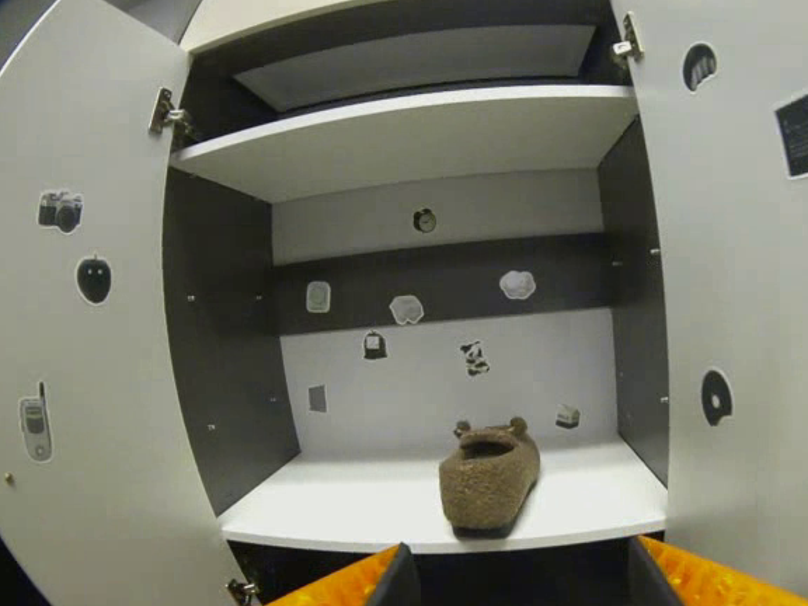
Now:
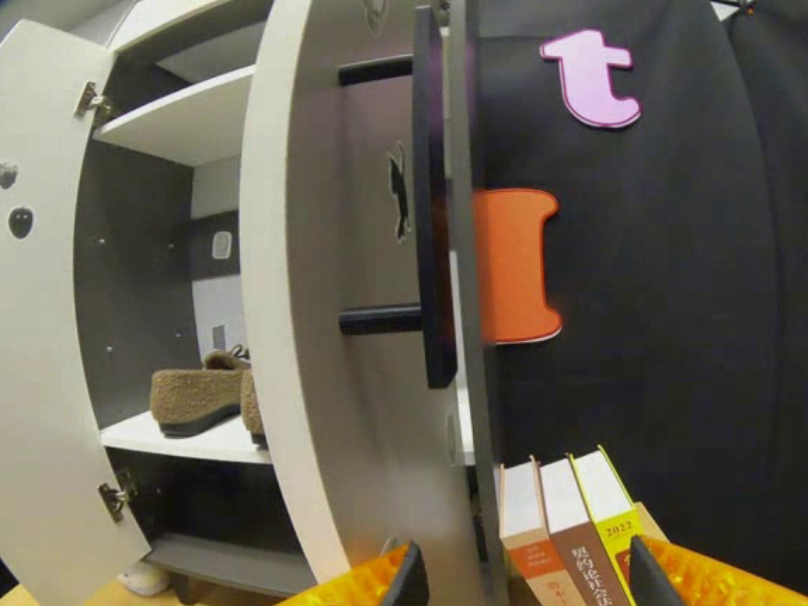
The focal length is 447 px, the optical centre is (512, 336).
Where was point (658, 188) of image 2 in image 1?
hidden
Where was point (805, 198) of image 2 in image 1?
out of view
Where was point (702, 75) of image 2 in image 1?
hidden
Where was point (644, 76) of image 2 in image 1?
hidden
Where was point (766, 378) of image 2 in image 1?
out of view
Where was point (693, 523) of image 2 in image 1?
hidden
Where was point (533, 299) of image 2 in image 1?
hidden
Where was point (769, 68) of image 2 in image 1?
out of view
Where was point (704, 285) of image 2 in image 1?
hidden
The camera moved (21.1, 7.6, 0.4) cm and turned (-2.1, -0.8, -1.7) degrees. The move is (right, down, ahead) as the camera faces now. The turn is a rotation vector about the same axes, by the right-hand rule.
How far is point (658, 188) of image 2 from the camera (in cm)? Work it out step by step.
Same point in image 1: hidden, so can't triangulate
Depth ~ 80.9 cm
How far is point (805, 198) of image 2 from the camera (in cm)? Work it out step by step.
Same point in image 1: out of view, so can't triangulate
Depth ~ 74.8 cm
